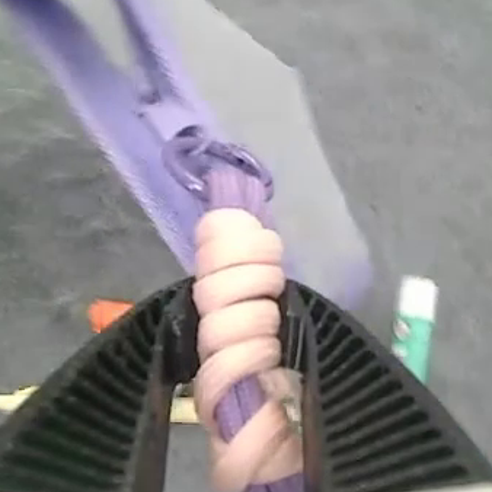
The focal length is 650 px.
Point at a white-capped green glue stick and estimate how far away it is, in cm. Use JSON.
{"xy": [415, 313], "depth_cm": 34.7}
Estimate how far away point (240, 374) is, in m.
0.12
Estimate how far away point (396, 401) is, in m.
0.10
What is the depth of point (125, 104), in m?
0.17
